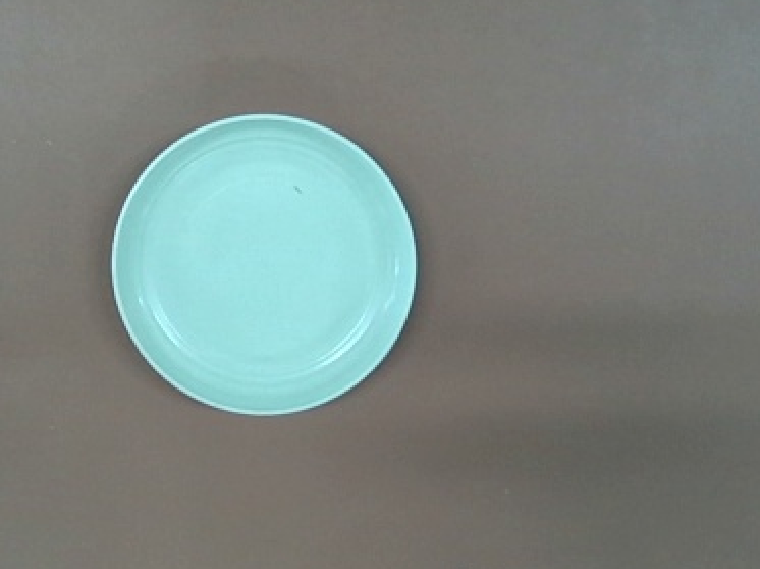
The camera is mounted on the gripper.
**Determine the physical width of the blue plate. Measure in inches.**
7.8 inches.

**The blue plate — depth? Measure in inches.**
21.0 inches.

